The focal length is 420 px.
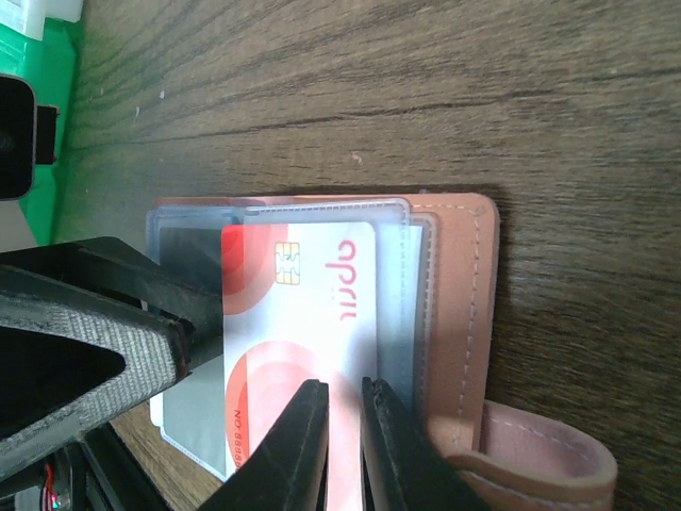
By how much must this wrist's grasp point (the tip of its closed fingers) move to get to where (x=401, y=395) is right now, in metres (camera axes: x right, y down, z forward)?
(0.012, -0.004, -0.006)

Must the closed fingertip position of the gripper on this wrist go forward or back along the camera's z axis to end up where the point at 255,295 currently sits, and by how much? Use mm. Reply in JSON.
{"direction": "forward", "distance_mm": 23}

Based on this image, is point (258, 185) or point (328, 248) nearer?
point (328, 248)

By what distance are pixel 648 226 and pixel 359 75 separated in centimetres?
7.2

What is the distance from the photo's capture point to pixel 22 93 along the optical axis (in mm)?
138

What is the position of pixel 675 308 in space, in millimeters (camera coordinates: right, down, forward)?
(50, 8, 61)

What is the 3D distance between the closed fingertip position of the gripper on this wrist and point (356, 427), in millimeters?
8

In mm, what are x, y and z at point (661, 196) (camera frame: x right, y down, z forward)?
(49, -9, 62)

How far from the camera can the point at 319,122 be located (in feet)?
0.380

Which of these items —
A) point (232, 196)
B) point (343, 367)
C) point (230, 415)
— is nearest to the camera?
point (343, 367)

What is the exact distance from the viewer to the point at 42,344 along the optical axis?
127mm

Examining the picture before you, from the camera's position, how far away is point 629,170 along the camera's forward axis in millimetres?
65

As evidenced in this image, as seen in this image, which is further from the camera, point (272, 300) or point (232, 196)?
point (232, 196)

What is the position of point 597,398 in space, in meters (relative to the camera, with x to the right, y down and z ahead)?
(0.044, 0.024, 0.069)

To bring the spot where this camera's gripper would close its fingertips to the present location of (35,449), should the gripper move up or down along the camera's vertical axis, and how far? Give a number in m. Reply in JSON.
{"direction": "down", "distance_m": 0.020}

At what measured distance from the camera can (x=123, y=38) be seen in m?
0.229

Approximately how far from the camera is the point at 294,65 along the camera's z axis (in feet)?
0.403

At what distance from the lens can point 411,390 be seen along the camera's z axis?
8.8 cm

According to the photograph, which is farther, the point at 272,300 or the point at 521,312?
the point at 272,300

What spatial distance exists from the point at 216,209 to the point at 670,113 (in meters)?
0.114

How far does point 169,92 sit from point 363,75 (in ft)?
0.397

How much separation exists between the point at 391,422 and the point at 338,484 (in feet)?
0.141

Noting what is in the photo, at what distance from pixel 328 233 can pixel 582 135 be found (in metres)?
0.056

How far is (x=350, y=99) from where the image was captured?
107 mm

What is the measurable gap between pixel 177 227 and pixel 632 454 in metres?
0.142

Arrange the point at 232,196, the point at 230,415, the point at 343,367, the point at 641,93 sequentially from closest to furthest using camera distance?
the point at 641,93, the point at 343,367, the point at 230,415, the point at 232,196

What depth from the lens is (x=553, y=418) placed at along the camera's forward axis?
0.243ft
